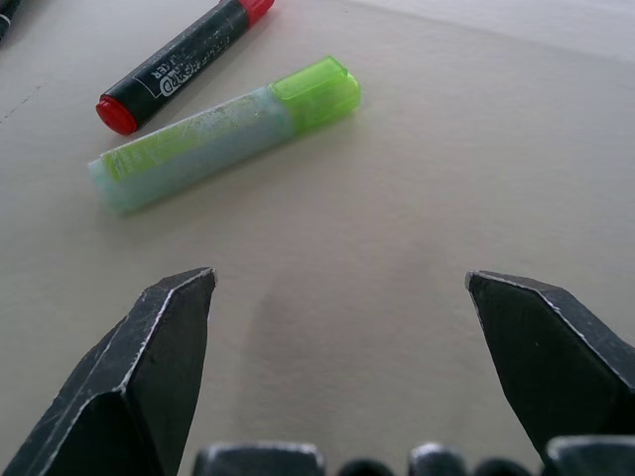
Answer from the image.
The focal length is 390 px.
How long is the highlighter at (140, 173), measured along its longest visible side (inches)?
4.3 inches.

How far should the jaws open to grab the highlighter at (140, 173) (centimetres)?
2.4 centimetres.

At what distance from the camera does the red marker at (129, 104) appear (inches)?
6.4 inches.

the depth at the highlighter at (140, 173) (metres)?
0.144 metres.

